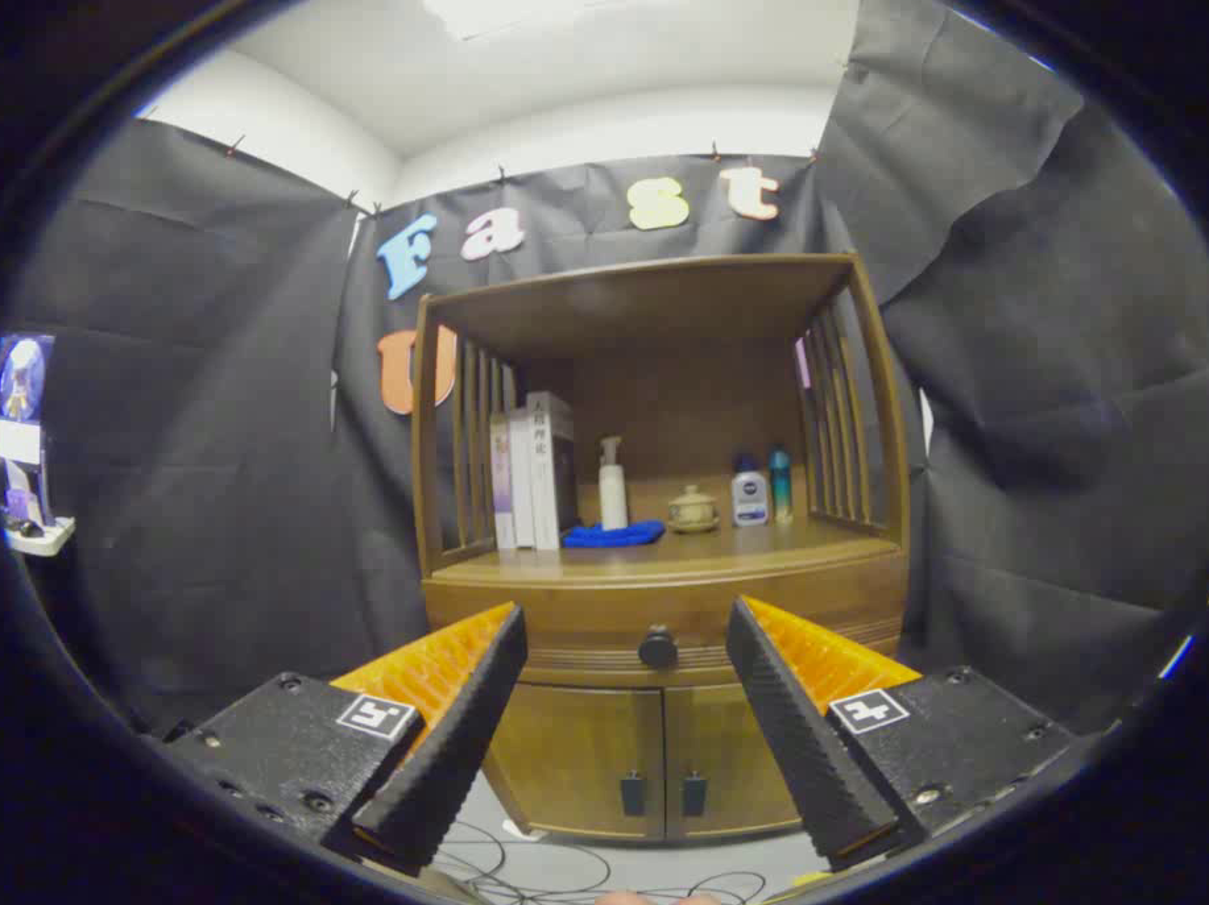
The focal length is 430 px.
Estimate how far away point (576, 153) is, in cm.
150.7
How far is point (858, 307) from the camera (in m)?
0.437
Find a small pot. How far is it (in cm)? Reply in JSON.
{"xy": [695, 515], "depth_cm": 66.6}
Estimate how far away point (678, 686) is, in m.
0.365
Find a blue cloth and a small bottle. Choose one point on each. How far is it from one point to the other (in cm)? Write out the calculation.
Blue cloth: pixel (642, 532), depth ~ 62.2 cm
Small bottle: pixel (612, 482), depth ~ 71.2 cm
Gap across the image ~ 9.0 cm
Depth gap = 71.2 - 62.2 = 9.0 cm
Distance = sqrt(gap across the image**2 + depth gap**2) = sqrt(9.0**2 + 9.0**2) = 12.7 cm
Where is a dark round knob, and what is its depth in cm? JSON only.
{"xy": [659, 651], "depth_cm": 33.9}
